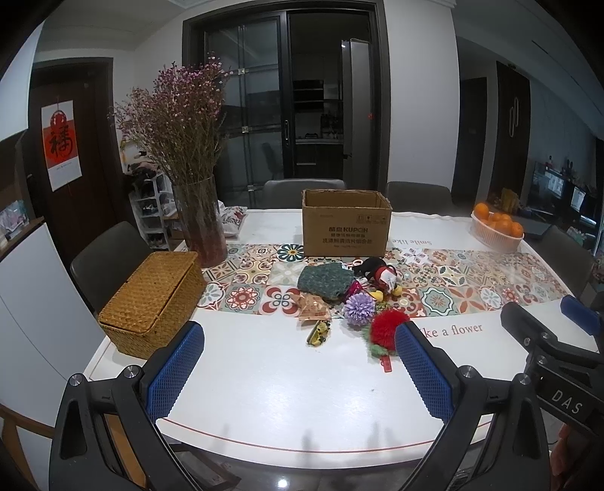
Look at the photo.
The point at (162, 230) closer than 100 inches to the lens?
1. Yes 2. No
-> 1
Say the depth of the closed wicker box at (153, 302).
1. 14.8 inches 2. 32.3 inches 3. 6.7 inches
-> 1
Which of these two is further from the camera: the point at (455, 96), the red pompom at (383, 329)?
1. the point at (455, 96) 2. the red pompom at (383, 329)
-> 1
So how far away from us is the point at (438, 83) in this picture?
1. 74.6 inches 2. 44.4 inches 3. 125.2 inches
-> 2
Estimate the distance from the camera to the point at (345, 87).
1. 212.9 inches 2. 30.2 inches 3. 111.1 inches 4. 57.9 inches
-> 4
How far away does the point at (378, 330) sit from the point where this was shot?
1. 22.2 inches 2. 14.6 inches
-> 2
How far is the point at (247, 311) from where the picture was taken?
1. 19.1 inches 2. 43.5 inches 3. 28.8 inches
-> 1
